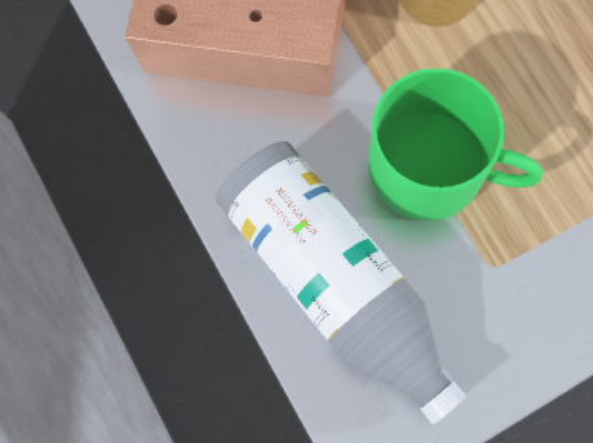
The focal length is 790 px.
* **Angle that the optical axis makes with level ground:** 75°
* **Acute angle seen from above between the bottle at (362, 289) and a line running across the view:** 52°
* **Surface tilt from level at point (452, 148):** 0°
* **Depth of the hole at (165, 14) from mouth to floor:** 25 mm
